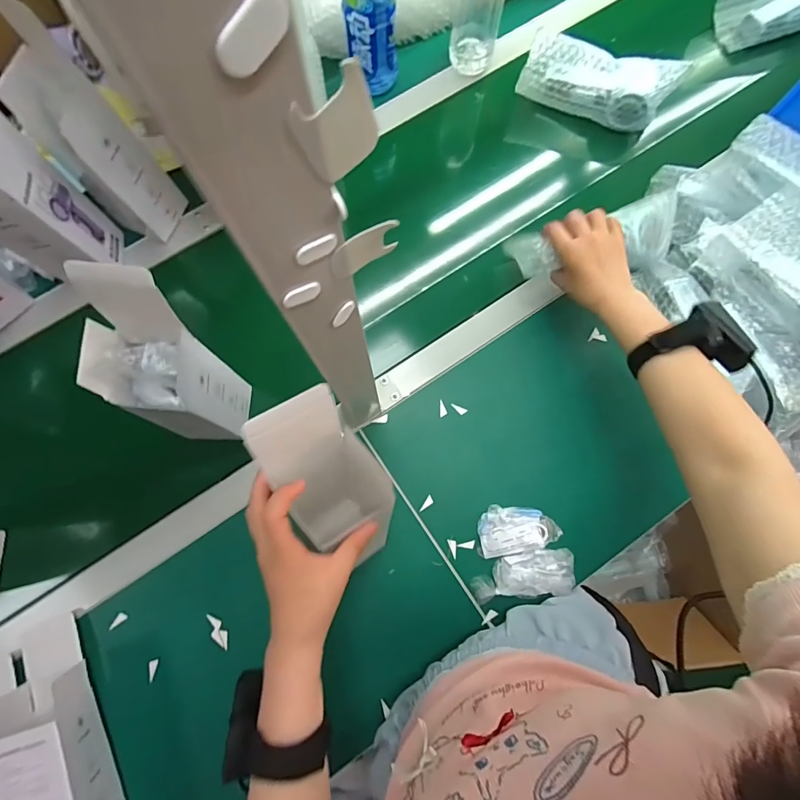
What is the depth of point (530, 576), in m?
0.46
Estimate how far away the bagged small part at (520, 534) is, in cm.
50.4
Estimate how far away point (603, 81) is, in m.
0.57
